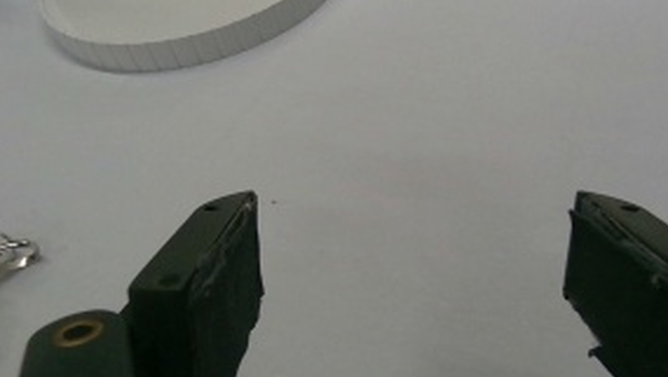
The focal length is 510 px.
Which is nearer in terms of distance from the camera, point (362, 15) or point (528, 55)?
point (528, 55)

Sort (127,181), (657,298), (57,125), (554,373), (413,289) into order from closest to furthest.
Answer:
(657,298) → (554,373) → (413,289) → (127,181) → (57,125)

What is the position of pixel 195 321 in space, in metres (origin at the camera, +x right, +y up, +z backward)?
(-0.018, -0.018, -0.069)

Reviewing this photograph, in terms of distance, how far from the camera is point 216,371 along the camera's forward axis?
7.6cm

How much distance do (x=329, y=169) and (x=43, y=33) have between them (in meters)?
0.198

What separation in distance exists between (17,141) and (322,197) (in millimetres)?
144

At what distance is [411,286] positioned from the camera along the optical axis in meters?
0.156

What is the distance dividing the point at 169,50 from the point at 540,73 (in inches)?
6.47

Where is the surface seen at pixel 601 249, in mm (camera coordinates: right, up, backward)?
(45, -10, -83)

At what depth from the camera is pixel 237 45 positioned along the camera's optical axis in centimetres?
24.4

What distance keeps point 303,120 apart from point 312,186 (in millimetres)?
35

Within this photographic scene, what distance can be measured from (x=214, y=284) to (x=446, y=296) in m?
0.093

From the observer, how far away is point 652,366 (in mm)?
70

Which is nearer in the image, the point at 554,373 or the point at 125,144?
the point at 554,373

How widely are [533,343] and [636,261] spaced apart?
7.3 cm

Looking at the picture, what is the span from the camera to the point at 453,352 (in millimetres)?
141

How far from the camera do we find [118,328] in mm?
68

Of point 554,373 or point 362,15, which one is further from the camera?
point 362,15

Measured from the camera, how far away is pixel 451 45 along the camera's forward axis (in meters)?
0.224

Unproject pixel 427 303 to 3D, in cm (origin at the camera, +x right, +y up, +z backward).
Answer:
(2.8, -3.5, -15.1)

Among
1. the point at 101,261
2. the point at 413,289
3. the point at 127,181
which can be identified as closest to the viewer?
the point at 413,289

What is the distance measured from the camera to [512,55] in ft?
0.702

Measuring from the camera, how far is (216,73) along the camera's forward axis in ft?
0.783
